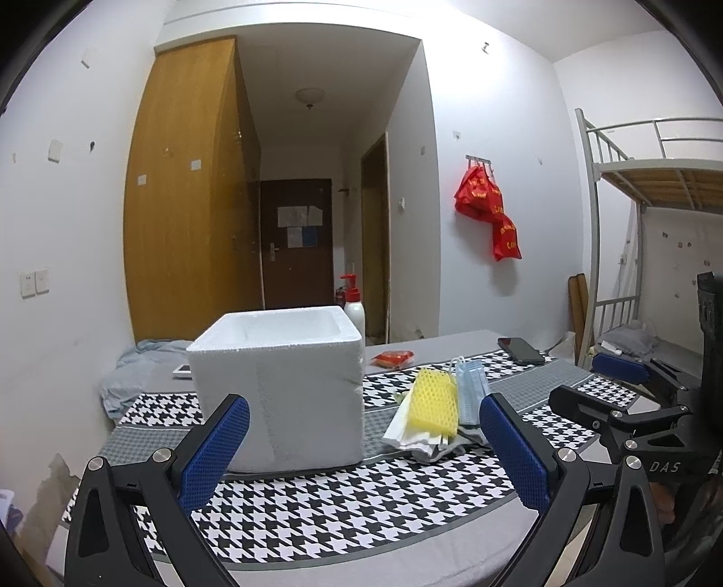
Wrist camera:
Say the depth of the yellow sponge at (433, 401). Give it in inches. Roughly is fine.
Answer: 13 in.
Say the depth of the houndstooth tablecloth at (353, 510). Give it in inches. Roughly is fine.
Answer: 9 in.
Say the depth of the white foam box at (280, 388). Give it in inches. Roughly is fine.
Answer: 10 in.
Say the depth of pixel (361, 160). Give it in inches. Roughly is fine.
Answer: 110 in.
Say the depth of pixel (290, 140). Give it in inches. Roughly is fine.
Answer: 129 in.
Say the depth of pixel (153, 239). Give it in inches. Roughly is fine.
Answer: 46 in.
